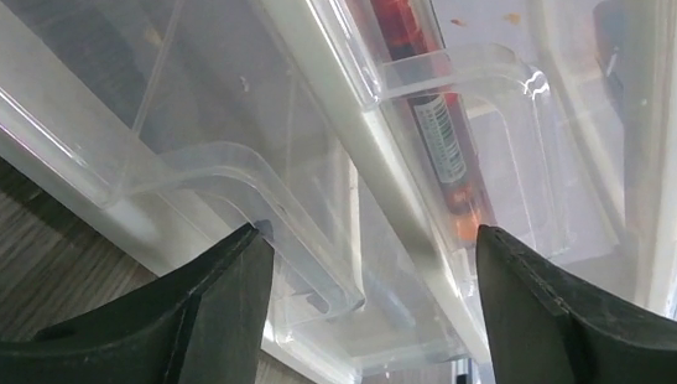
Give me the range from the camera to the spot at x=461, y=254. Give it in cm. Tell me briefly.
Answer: Measured from the camera, the spot at x=461, y=254 is 14.2 cm away.
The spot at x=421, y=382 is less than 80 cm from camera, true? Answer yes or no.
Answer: yes
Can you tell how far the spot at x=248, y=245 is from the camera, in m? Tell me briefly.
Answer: The range from the camera to the spot at x=248, y=245 is 0.127 m.
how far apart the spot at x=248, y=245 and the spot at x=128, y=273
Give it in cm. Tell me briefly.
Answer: Measured in 3D, the distance from the spot at x=248, y=245 to the spot at x=128, y=273 is 4.5 cm.
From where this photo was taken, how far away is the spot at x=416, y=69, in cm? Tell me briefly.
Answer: Measured from the camera, the spot at x=416, y=69 is 10.4 cm away.
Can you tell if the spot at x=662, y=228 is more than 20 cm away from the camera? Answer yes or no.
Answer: no
